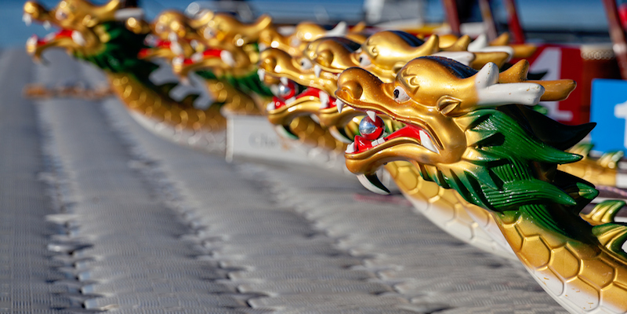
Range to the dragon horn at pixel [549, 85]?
Maybe 247.0 cm.
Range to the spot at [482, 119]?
Maybe 249.0 cm.
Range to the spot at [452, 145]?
Maybe 251.7 cm.
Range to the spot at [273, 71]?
Maybe 327.9 cm.
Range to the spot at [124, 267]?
Maybe 342.2 cm.
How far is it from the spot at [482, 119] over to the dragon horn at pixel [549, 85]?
It comes to 18.1 cm.
